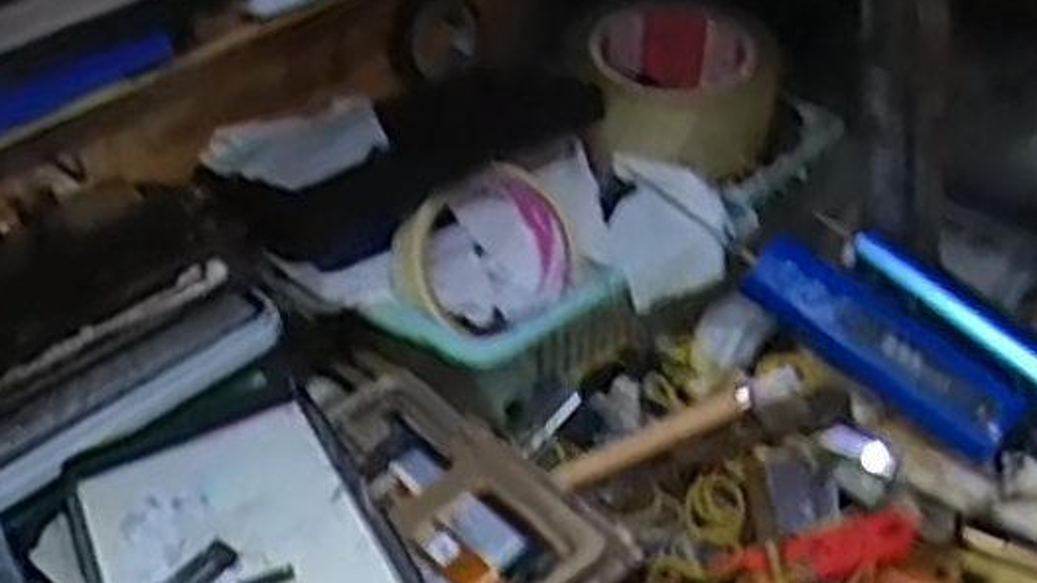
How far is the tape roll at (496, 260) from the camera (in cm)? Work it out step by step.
Endpoints: (398, 292), (557, 206)
True span ≈ 8.6 cm
Span in pixels = sqrt((557 - 398)^2 + (292 - 206)^2) = 181 px
Focal length ≈ 1280 px
Distance = focal length * true span / span in pixels = 1280 * 8.6 / 181 = 60.8 cm
